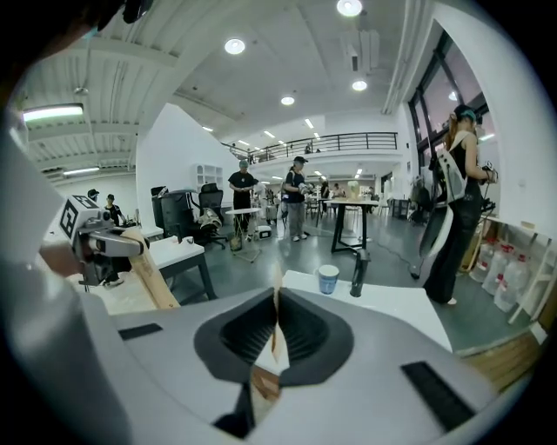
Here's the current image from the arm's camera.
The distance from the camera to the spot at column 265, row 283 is 1.24 m.
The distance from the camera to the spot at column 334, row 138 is 5.27 m.
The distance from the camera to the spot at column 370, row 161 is 4.81 m.
